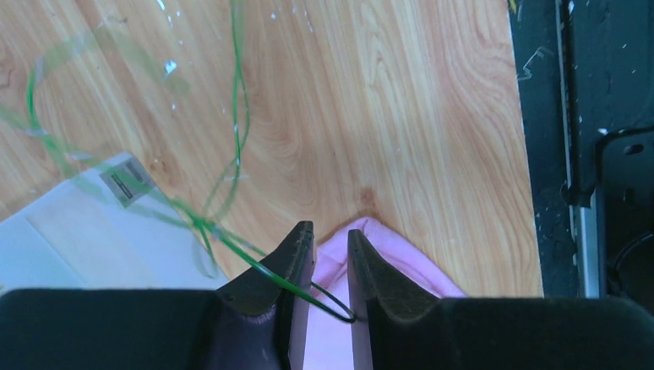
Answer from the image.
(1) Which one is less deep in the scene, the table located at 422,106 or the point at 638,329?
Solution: point at 638,329
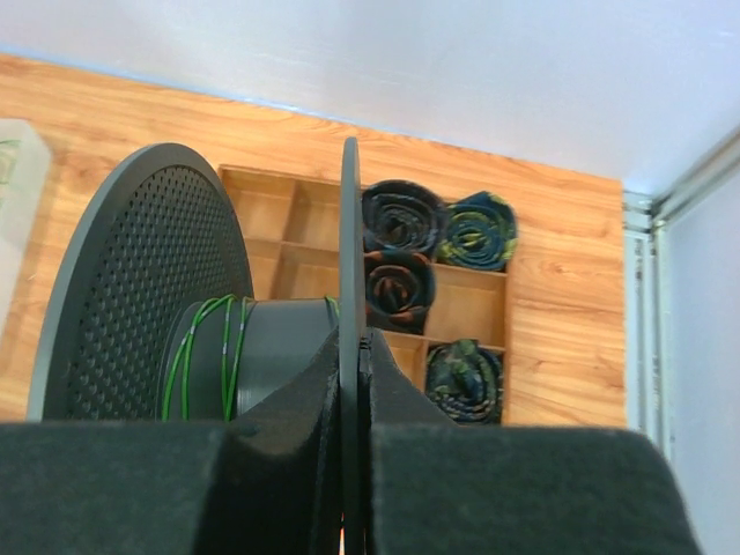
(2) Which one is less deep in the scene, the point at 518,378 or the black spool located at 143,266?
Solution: black spool located at 143,266
